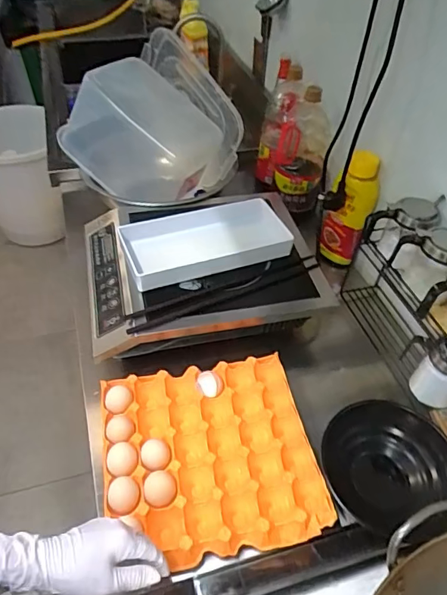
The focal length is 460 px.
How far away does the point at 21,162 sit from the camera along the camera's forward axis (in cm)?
170.8

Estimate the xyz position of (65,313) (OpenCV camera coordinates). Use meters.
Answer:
(-0.652, 0.065, 1.894)

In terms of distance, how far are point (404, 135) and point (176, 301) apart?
1.715 feet

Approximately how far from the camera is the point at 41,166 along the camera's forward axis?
1.683 meters

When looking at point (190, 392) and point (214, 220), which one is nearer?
point (190, 392)

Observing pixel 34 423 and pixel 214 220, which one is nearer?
pixel 214 220

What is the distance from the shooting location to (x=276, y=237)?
0.859 metres

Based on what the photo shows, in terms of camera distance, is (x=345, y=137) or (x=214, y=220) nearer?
(x=214, y=220)

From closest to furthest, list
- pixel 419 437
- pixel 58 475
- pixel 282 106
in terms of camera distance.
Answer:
pixel 419 437, pixel 282 106, pixel 58 475

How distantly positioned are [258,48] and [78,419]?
4.520ft

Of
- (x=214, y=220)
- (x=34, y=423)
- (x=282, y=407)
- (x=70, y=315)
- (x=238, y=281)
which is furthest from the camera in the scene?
(x=70, y=315)

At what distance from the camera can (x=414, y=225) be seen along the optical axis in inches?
29.72

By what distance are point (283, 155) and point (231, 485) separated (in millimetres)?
778

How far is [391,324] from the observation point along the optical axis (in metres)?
0.962

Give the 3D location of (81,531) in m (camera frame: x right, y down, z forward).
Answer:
(-0.143, 0.236, 0.463)

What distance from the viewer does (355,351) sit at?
1.042m

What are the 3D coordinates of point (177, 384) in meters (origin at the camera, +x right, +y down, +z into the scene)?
(-0.075, 0.142, 0.750)

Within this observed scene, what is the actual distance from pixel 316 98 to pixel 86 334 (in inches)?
48.56

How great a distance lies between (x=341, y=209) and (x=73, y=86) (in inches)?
40.83

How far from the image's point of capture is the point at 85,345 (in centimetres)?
175.8

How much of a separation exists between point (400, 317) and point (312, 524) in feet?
1.654

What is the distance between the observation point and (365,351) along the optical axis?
1.034 metres

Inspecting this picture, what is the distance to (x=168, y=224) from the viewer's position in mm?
888
